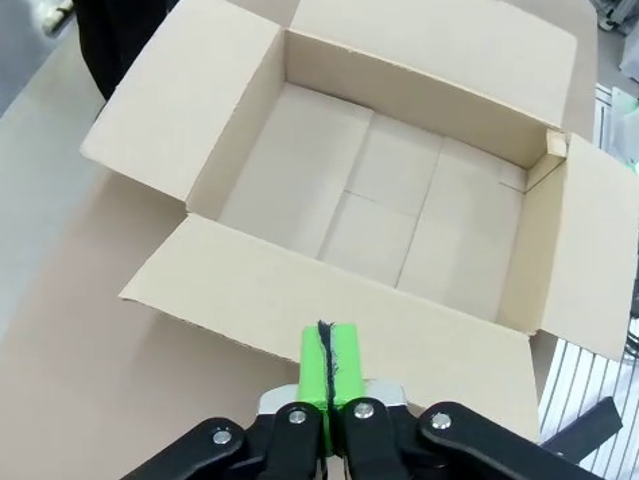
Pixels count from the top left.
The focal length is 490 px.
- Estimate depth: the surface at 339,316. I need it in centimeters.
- ~38.6 centimeters
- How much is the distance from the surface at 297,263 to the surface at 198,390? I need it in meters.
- ~0.181 meters
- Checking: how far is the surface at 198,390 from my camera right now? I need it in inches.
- ~19.0 inches
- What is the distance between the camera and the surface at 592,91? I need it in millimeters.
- ~676 millimeters
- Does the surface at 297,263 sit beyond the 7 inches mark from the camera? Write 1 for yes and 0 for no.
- 1
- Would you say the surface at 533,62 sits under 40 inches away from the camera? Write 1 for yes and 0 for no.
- 1
